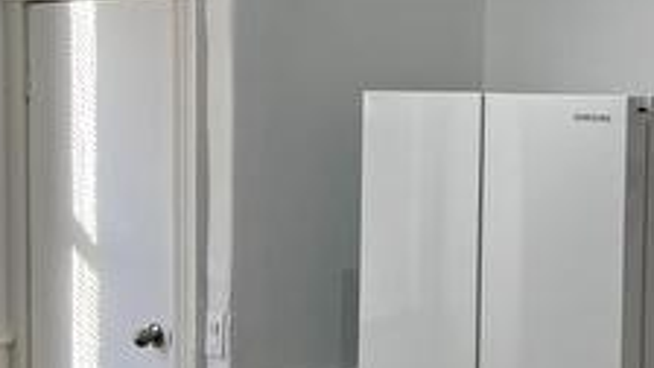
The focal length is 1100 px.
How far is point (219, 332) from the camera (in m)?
2.793
